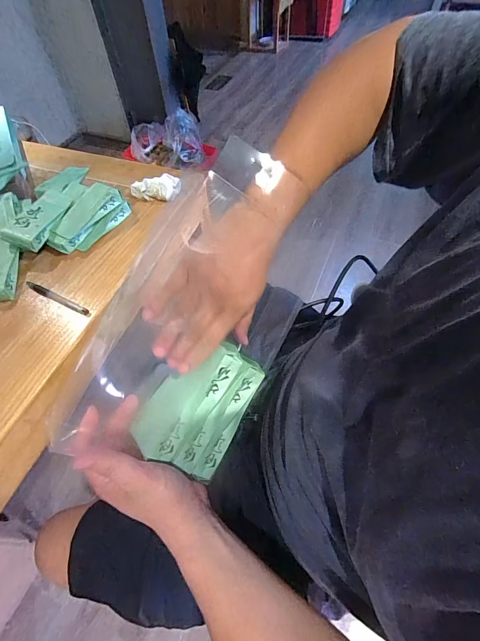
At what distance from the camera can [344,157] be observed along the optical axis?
0.35 meters

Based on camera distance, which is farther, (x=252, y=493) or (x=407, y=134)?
(x=252, y=493)

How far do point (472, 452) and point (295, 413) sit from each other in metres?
0.18

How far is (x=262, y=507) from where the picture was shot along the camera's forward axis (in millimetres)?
420

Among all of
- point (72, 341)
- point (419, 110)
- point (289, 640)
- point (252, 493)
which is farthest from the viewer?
point (72, 341)

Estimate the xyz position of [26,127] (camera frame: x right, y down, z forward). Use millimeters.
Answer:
(-1177, -1066, 1826)

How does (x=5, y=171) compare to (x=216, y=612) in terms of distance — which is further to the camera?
(x=5, y=171)

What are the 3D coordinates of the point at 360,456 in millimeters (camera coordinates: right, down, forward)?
(95, 107, 259)

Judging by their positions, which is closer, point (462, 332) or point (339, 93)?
point (462, 332)

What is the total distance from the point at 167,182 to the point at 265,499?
580 mm

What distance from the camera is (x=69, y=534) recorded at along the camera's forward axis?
485mm

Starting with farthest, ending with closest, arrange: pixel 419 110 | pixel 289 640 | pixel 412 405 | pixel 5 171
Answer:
pixel 5 171
pixel 419 110
pixel 289 640
pixel 412 405

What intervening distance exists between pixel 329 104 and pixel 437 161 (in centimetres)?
11.8

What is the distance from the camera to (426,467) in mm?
190

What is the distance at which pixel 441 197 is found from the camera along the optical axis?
1.105 ft

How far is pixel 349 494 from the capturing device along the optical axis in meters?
0.26

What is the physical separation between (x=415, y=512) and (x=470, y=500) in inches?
1.38

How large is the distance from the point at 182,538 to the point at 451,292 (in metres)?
0.29

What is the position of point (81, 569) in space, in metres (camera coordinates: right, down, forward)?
(-0.221, 0.345, 0.459)

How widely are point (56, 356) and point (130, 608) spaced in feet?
1.16

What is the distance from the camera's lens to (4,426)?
1.375ft

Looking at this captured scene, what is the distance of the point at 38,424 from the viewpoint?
45.8 centimetres

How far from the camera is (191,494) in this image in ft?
1.02
